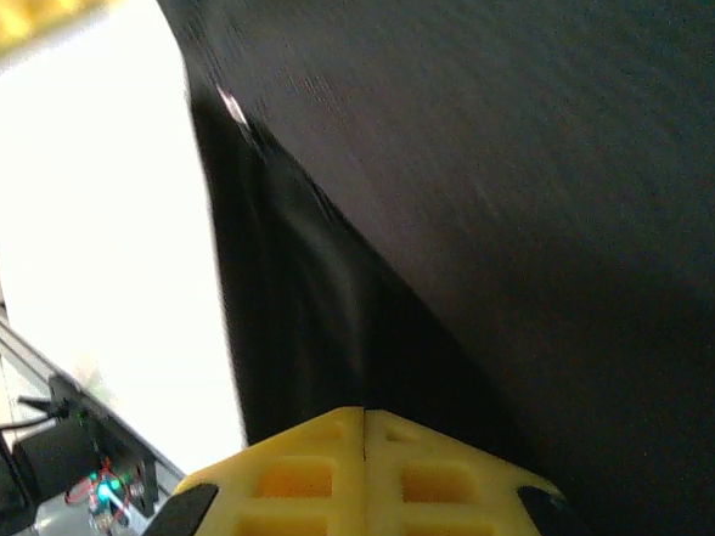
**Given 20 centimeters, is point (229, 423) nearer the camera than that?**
no

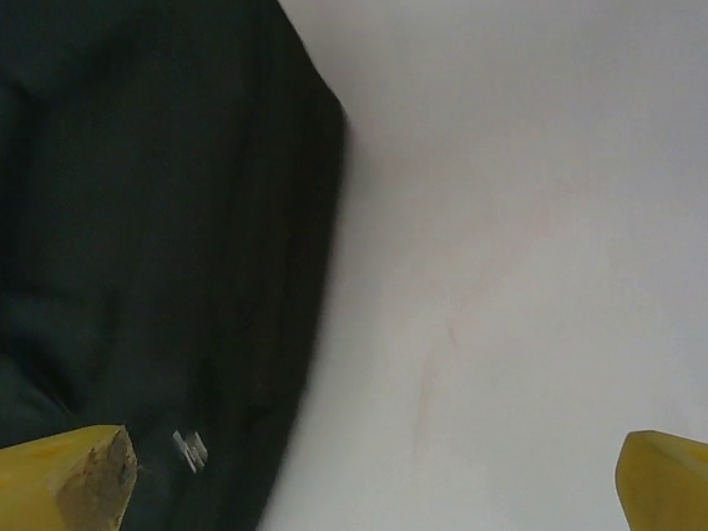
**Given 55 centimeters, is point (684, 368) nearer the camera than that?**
yes

